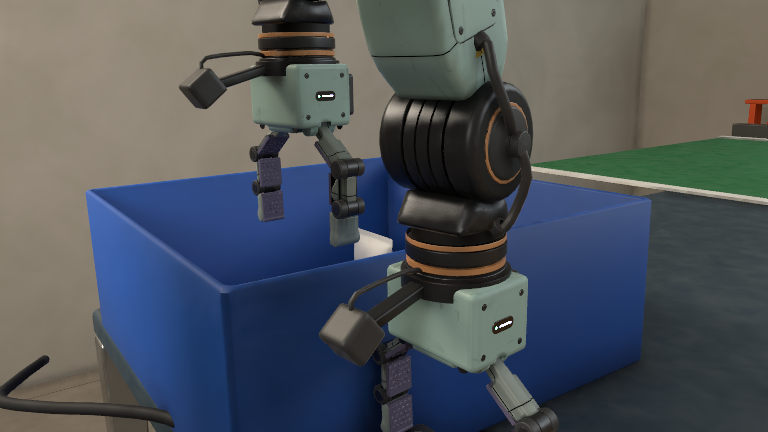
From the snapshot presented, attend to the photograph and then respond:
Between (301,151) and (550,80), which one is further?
(550,80)

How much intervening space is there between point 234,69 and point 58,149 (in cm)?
69.0

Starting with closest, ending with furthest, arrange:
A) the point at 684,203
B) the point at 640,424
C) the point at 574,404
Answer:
the point at 640,424, the point at 574,404, the point at 684,203

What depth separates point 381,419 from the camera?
489 millimetres

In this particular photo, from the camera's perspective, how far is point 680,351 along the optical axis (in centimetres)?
70.8

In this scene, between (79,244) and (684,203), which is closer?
(684,203)

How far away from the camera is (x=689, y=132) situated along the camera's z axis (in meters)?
3.66

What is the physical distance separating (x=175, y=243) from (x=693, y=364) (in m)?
0.65

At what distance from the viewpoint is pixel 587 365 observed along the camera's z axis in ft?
2.07

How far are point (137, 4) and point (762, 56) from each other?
301.9cm

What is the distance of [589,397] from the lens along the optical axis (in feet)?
2.01

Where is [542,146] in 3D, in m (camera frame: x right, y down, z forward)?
(0.871, -0.382, 3.471)

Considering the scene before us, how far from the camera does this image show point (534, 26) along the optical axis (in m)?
3.29

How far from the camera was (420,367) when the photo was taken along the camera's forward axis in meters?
0.50

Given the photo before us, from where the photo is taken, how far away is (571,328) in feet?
1.99

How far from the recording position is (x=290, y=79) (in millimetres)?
495

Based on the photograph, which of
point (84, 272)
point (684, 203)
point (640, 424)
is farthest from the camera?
point (84, 272)

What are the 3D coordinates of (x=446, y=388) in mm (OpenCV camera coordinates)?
(52, 143, 523)

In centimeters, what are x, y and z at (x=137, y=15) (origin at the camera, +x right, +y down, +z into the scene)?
(-85.8, -69.8, 220.0)

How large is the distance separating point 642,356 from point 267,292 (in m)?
0.47

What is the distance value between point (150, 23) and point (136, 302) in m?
1.88

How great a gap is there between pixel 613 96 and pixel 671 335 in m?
3.28

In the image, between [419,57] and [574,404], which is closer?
[419,57]
